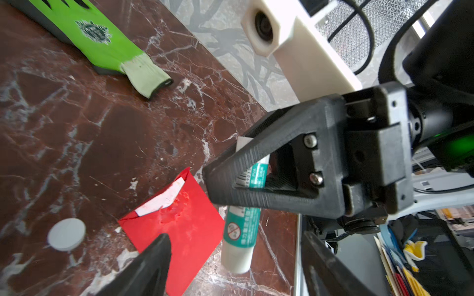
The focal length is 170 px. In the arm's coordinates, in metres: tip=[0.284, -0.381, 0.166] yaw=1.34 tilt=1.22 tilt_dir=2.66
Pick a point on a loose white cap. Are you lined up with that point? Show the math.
Loose white cap: pixel (67, 234)
Where the gripper would land if lowered vertically: (225, 244)
Gap right in the picture: about -0.093 m
Gap up in the picture: about 0.015 m
Picture right, in the arm's axes = (cos(yaw), sin(yaw)) = (cos(1.34), sin(1.34)) = (0.229, 0.973)
Picture up, in the arm's axes = (-sin(yaw), cos(yaw)) = (-0.973, 0.229)
Move = gap right * picture right + gap up * picture up = -0.093 * (0.229, 0.973) + 0.015 * (-0.973, 0.229) = (-0.036, -0.087) m
Goal = tip + move = (0.284, -0.381) + (-0.036, -0.087) = (0.248, -0.468) m
Distance to move = sqrt((-0.036)^2 + (-0.087)^2) = 0.094 m
Lined up (within 0.02 m)? 0.094 >= 0.02, so no
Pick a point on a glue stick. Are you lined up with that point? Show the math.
Glue stick: pixel (240, 230)
Where the gripper would land if lowered vertically: (225, 244)
Gap right in the picture: about 0.005 m
Gap up in the picture: about 0.006 m
Picture right, in the arm's axes = (cos(yaw), sin(yaw)) = (cos(1.34), sin(1.34)) = (0.229, 0.973)
Picture up, in the arm's axes = (-sin(yaw), cos(yaw)) = (-0.973, 0.229)
Move = gap right * picture right + gap up * picture up = 0.005 * (0.229, 0.973) + 0.006 * (-0.973, 0.229) = (-0.005, 0.006) m
Goal = tip + move = (0.284, -0.381) + (-0.005, 0.006) = (0.279, -0.375) m
Distance to move = sqrt((-0.005)^2 + 0.006^2) = 0.008 m
Lined up (within 0.02 m)? 0.008 < 0.02, so yes
